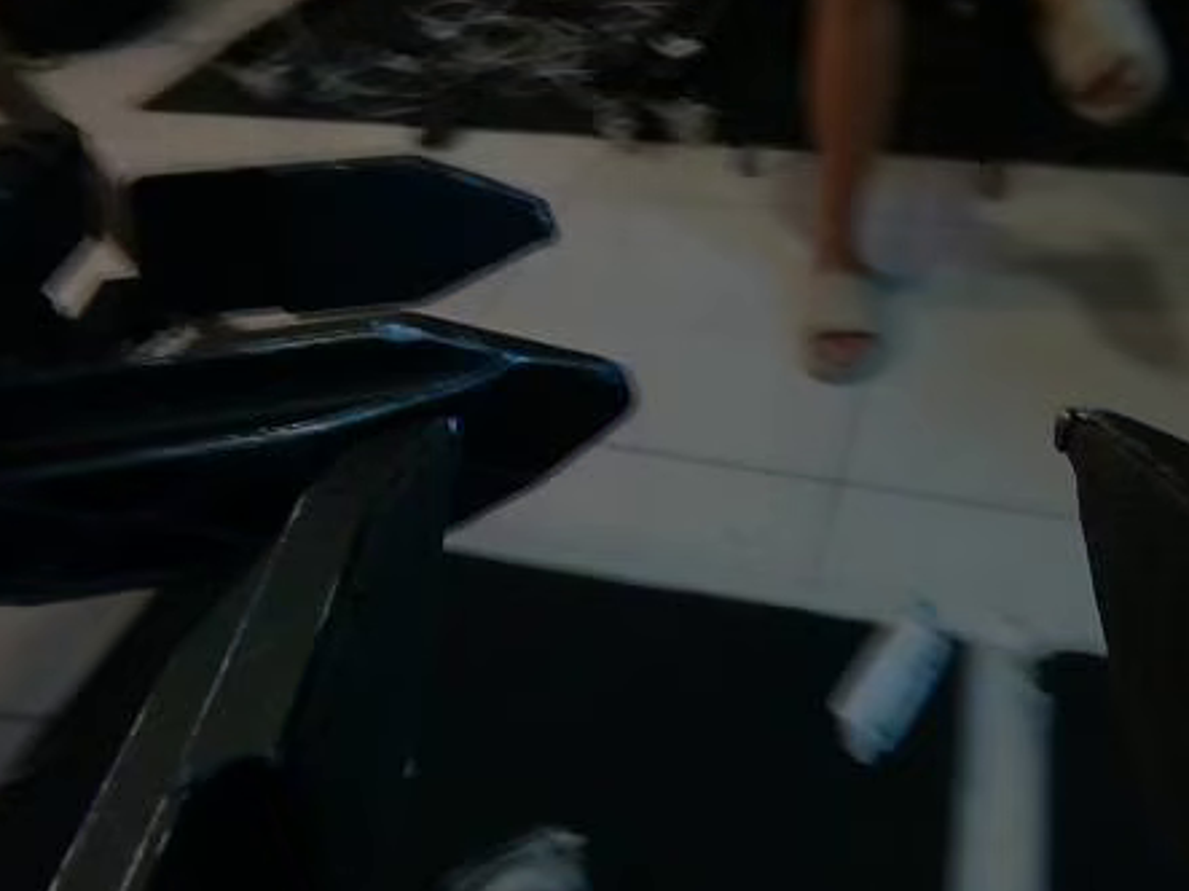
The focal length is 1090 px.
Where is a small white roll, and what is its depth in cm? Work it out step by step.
Pixel: (892, 680)
Opposite edges: (843, 749), (936, 617)
Size in the image = √((936 − 843)² + (749 − 617)²) = 161 px
Actual size ≈ 14.4 cm
Depth = focal length × actual size / size in the image = 1090 × 14.4 / 161 = 97.5 cm
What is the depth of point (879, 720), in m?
0.937
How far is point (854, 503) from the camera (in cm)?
113.4
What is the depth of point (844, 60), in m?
1.243
